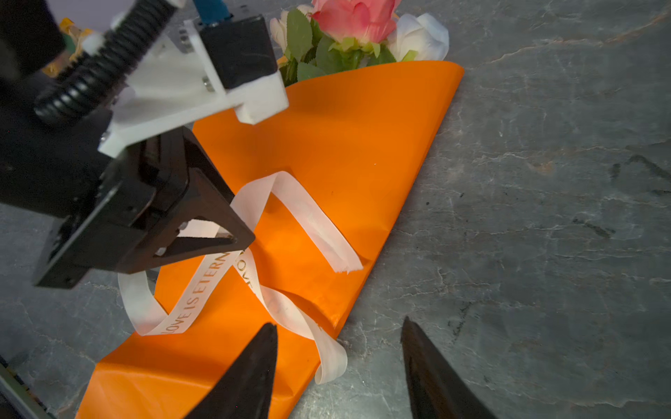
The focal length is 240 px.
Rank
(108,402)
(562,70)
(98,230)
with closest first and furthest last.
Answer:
(98,230), (108,402), (562,70)

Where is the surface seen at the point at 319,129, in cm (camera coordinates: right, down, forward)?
(-2.0, -7.0, 24.3)

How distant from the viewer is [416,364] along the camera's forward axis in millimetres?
78

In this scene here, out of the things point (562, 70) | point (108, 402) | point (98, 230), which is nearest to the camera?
point (98, 230)

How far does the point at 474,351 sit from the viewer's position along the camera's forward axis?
192 mm

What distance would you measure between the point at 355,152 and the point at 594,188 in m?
0.214

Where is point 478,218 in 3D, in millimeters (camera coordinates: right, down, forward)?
(132, 14, 223)

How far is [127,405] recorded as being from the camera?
0.183 metres

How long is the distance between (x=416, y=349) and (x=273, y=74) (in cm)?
12.8

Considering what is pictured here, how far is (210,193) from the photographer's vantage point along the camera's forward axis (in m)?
0.138

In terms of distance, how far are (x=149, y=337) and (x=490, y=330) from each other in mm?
301

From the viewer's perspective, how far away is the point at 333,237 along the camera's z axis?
22.0cm

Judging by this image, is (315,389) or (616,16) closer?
(315,389)

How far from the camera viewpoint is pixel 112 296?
11.65 inches

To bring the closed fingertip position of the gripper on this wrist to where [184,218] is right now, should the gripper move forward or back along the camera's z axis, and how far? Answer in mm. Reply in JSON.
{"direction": "forward", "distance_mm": 38}

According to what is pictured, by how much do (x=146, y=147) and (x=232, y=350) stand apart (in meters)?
0.173

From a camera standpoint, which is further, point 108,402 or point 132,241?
point 108,402

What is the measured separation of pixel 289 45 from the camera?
0.270m

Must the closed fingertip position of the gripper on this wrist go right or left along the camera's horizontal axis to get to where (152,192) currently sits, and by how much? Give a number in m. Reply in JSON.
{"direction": "left", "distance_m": 0.081}

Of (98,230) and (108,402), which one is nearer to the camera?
(98,230)

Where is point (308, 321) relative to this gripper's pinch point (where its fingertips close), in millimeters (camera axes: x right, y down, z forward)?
(-23, 40, 95)

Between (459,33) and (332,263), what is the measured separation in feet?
1.010

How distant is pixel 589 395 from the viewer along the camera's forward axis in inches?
6.64

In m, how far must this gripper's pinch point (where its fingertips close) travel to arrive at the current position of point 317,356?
0.122

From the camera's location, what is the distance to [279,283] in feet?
0.735

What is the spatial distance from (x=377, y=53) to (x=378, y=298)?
220 mm

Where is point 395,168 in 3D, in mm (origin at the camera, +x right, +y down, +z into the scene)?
(53, -30, 221)
